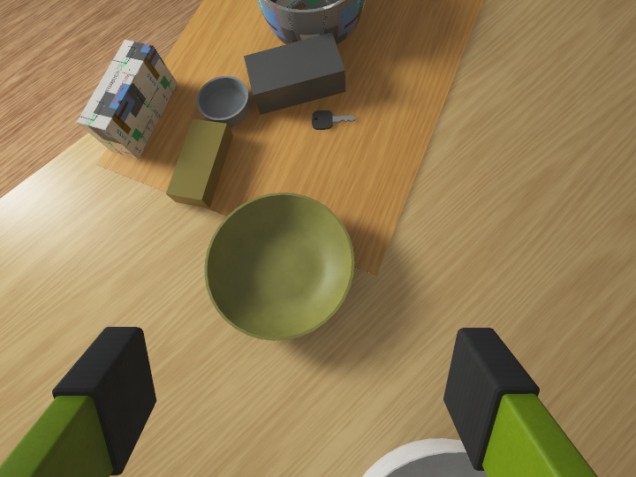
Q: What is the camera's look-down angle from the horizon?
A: roughly 72 deg
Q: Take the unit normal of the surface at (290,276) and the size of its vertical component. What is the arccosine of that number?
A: roughly 0 deg
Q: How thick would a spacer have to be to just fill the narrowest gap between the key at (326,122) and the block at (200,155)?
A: roughly 4.1 inches
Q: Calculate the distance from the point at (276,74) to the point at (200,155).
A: roughly 5.4 inches
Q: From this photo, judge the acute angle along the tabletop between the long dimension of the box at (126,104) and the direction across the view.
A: roughly 72 deg
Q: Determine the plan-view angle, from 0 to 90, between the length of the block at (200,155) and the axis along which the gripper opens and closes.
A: roughly 78 deg
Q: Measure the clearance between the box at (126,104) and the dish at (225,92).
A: roughly 2.0 inches
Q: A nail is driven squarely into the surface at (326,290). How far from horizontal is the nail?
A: roughly 56 deg
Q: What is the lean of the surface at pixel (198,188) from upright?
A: roughly 90 deg
